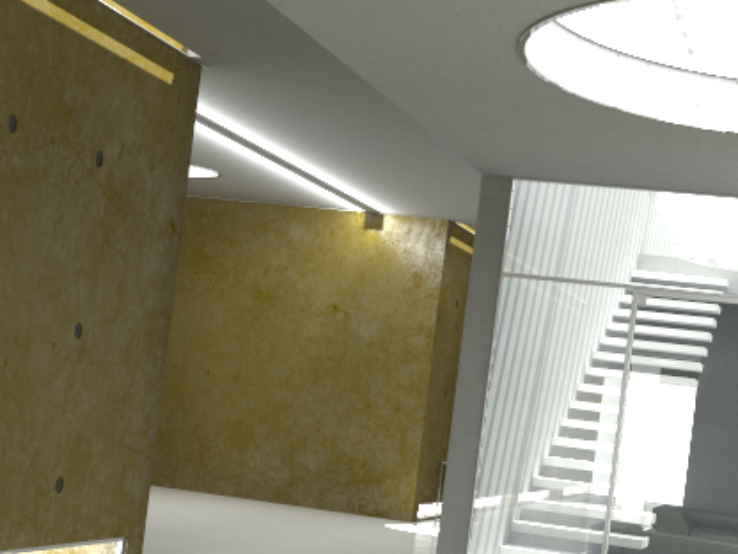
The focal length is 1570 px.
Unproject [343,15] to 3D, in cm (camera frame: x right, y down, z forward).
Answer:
(-10, -99, 611)

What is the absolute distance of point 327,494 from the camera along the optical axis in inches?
675

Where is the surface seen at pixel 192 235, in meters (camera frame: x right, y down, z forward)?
(-1.99, -0.46, 17.92)

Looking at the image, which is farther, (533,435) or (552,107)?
(533,435)

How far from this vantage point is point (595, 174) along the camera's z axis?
910cm

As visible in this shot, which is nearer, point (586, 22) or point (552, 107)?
point (586, 22)

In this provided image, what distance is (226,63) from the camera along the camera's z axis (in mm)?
10322

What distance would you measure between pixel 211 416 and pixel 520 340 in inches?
341

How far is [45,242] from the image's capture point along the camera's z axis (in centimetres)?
871

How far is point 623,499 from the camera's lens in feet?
30.0

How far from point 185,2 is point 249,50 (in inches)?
41.8

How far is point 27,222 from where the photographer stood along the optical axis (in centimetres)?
851

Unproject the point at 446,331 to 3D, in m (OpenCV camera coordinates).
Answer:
(0.86, 0.60, 17.47)

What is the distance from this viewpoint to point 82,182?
9.07 meters

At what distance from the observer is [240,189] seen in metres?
16.8

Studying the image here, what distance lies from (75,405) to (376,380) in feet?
26.7

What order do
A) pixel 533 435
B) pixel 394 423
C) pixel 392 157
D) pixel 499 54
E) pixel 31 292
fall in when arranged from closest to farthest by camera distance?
1. pixel 499 54
2. pixel 31 292
3. pixel 533 435
4. pixel 392 157
5. pixel 394 423

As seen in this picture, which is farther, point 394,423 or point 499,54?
point 394,423

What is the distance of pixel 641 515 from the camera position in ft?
29.9

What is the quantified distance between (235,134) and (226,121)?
0.57 m

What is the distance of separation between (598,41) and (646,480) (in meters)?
3.13

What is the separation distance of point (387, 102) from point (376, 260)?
6.42 metres

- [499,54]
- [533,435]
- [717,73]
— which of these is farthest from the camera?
[533,435]
